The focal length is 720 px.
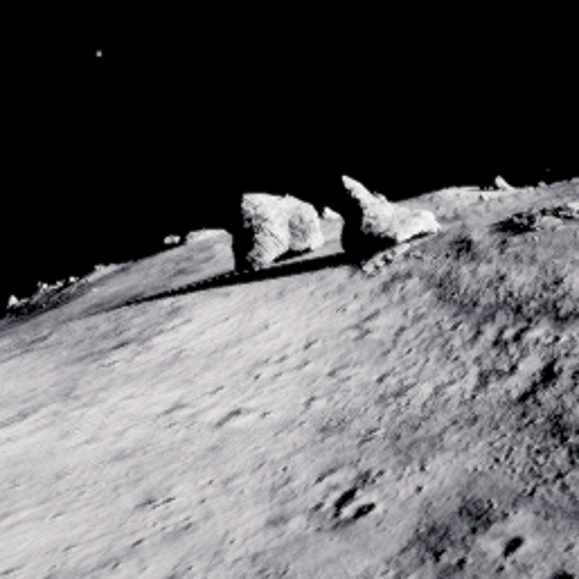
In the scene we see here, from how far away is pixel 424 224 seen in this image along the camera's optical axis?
4976 cm

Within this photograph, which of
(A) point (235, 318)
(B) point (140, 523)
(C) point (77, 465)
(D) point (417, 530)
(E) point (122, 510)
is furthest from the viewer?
(A) point (235, 318)

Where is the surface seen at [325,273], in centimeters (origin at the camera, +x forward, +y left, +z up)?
(4840, -261, 129)

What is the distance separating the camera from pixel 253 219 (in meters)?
60.2

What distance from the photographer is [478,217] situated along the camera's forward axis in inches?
2118

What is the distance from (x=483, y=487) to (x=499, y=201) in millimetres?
47731

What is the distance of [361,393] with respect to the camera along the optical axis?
89.6ft

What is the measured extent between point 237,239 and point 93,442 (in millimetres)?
36106

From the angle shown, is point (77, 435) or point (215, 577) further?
point (77, 435)

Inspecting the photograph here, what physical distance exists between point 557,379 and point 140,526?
13.1 m

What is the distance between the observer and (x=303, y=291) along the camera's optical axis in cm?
4537

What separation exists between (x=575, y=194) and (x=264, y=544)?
140ft

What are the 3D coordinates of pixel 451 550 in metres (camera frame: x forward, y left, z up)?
(13.15, -2.91, -4.46)

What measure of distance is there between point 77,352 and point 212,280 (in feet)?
63.6

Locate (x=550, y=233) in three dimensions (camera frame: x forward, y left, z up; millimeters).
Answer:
(41722, -15733, 3457)

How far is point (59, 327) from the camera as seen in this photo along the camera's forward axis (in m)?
52.4

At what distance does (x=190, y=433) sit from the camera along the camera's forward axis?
2630cm

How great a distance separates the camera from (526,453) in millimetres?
17531

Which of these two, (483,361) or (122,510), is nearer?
(122,510)

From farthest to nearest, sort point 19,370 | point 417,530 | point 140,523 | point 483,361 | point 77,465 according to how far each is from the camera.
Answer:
1. point 19,370
2. point 483,361
3. point 77,465
4. point 140,523
5. point 417,530

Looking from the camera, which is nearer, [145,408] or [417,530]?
[417,530]

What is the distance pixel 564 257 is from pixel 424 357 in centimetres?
1229

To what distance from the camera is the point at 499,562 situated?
1212 centimetres
